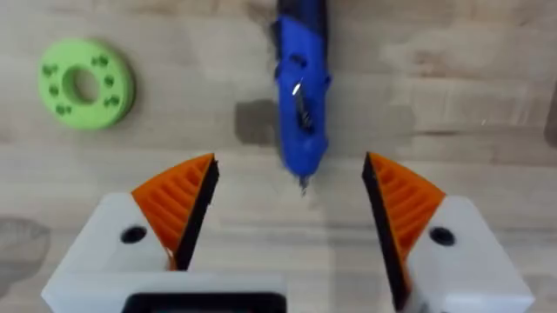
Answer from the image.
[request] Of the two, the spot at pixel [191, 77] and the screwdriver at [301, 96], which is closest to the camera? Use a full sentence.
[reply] Looking at the spot at pixel [191, 77] and the screwdriver at [301, 96], the camera sits closer to the screwdriver at [301, 96].
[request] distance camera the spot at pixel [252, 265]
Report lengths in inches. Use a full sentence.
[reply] The z-distance from the camera to the spot at pixel [252, 265] is 15.8 in.
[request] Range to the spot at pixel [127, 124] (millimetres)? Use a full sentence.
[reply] The camera is separated from the spot at pixel [127, 124] by 353 mm.
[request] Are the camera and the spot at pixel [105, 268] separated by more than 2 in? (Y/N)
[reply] Y
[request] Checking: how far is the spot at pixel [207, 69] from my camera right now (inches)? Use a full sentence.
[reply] Looking through the camera, the spot at pixel [207, 69] is about 13.3 in away.
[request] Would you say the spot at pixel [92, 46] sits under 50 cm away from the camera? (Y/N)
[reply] Y
